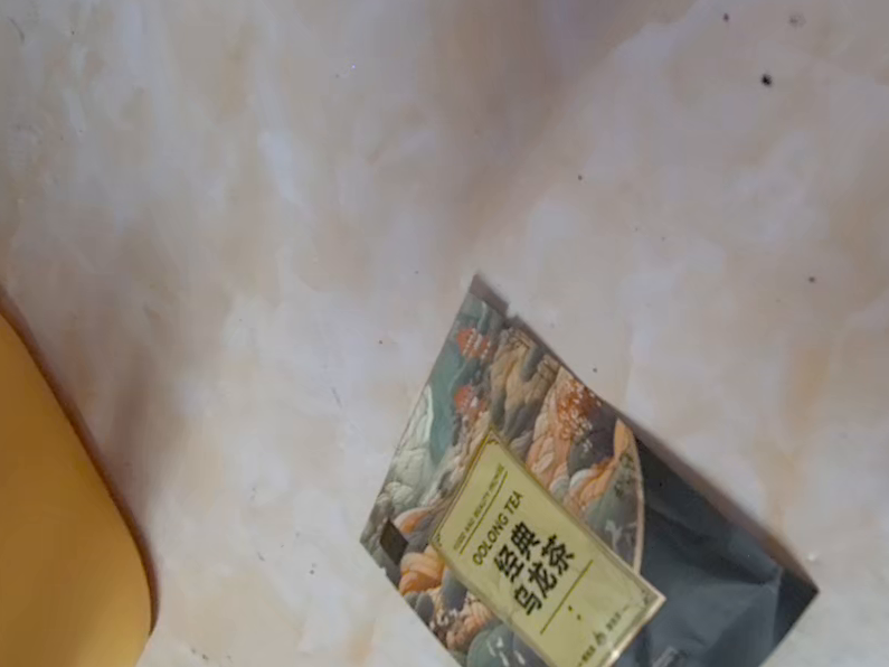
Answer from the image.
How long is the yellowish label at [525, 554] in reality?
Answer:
about 0.050 metres
